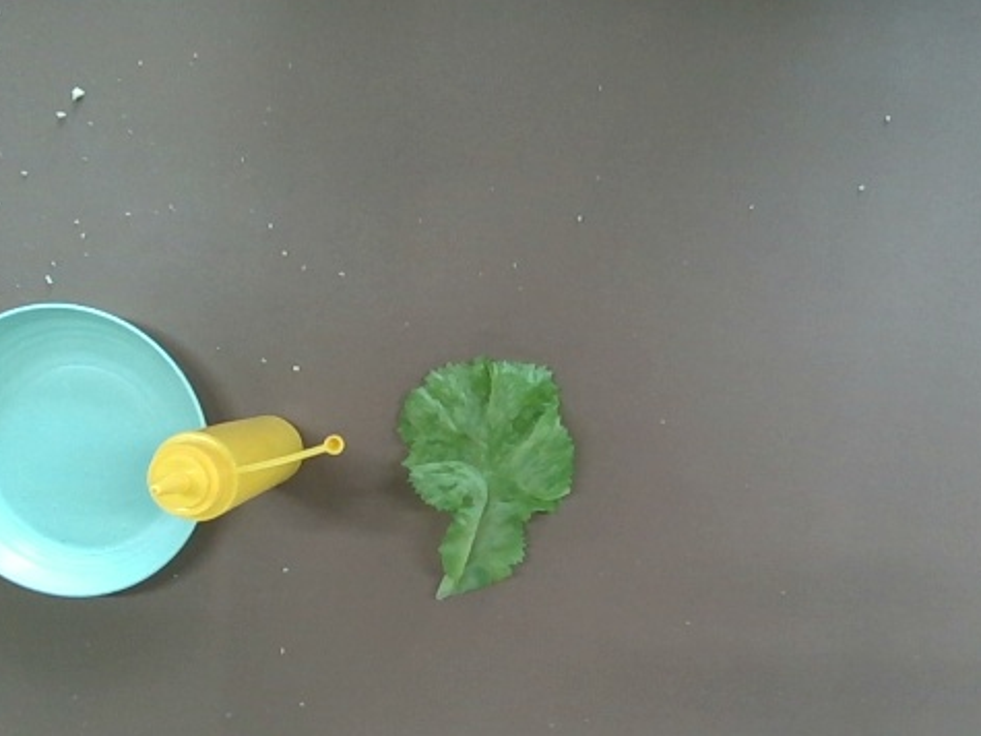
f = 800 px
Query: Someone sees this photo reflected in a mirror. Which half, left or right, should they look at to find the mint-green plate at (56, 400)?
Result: Right.
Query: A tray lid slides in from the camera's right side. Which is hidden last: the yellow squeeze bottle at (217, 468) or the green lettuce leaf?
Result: The yellow squeeze bottle.
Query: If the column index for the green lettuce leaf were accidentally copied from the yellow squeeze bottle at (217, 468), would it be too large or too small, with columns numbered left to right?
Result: Too small.
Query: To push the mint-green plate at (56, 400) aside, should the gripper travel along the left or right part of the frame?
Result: Left.
